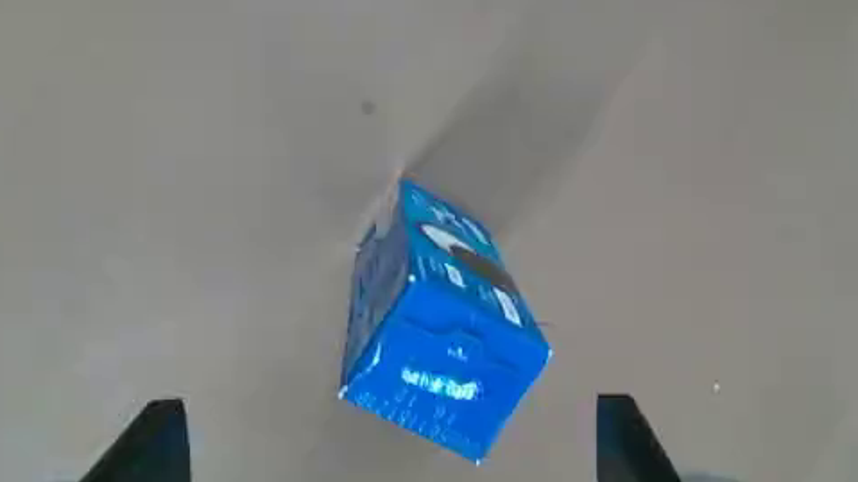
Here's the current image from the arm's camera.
Sideways adjustment for the box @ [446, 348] in cm?

Right 1.2 centimeters

